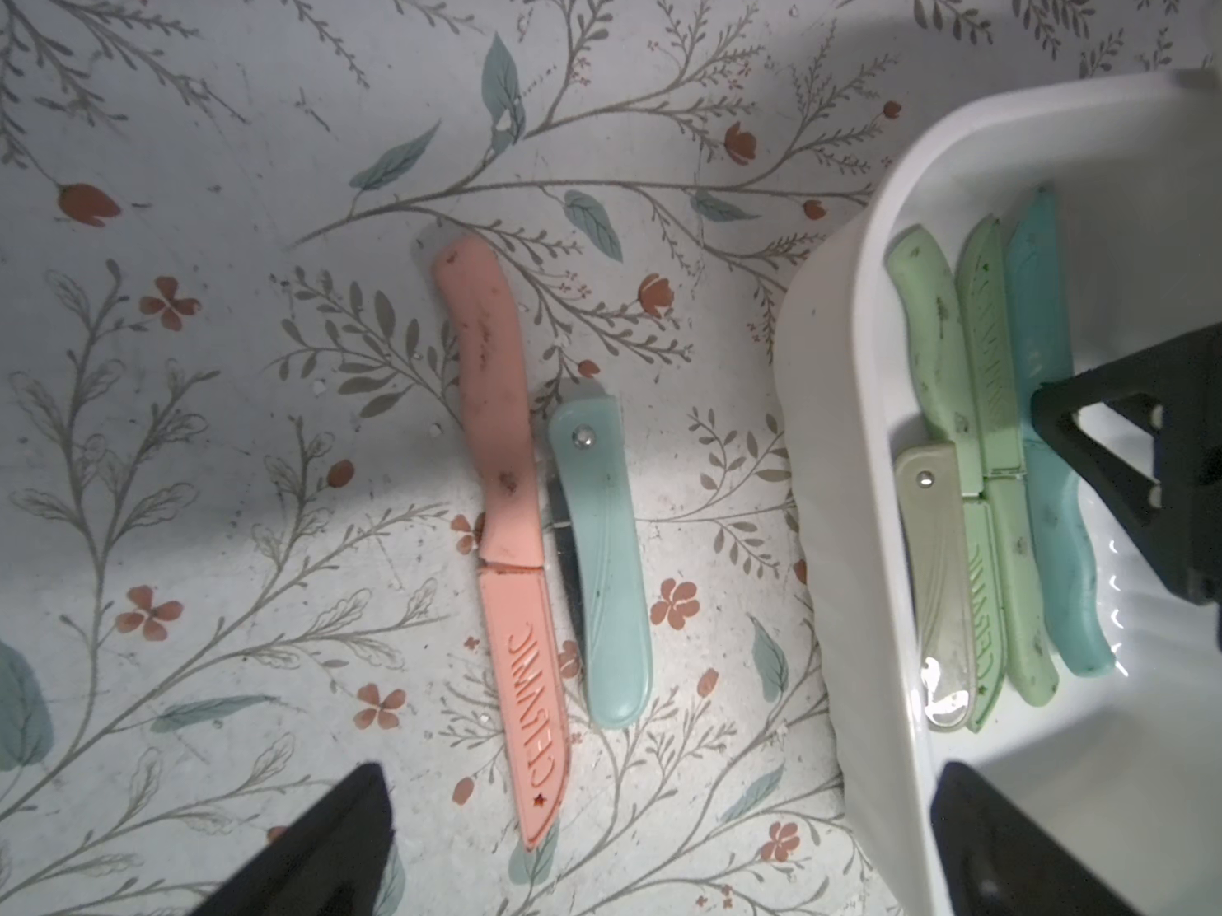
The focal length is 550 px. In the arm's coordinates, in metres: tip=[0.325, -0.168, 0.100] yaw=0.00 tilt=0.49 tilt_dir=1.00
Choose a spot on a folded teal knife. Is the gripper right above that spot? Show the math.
Folded teal knife: at (606, 565)
Where the gripper would land: (590, 641)
Gap right in the image: about 0.005 m
Gap up in the image: about 0.022 m
Image right, in the arm's axes = (cos(yaw), sin(yaw)) = (cos(0.00), sin(0.00)) = (1.000, 0.000)
Image up, in the arm's axes = (-sin(yaw), cos(yaw)) = (0.000, 1.000)
Move = gap right * image right + gap up * image up = 0.005 * (1.000, 0.000) + 0.022 * (0.000, 1.000) = (0.005, 0.022) m
Goal = tip + move = (0.325, -0.168) + (0.005, 0.022) = (0.330, -0.146) m
Length of the move = sqrt(0.005^2 + 0.022^2) = 0.023 m
Lined up (within 0.02 m)? 0.023 >= 0.02, so no
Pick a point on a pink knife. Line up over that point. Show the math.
Pink knife: at (497, 427)
Where the gripper would land: (590, 641)
Gap right in the image: about -0.025 m
Gap up in the image: about 0.060 m
Image right, in the arm's axes = (cos(yaw), sin(yaw)) = (cos(0.00), sin(0.00)) = (1.000, 0.000)
Image up, in the arm's axes = (-sin(yaw), cos(yaw)) = (0.000, 1.000)
Move = gap right * image right + gap up * image up = -0.025 * (1.000, 0.000) + 0.060 * (0.000, 1.000) = (-0.025, 0.060) m
Goal = tip + move = (0.325, -0.168) + (-0.025, 0.060) = (0.300, -0.108) m
Length of the move = sqrt((-0.025)^2 + 0.060^2) = 0.065 m
Lined up before moving (within 0.02 m)? 0.065 >= 0.02, so no
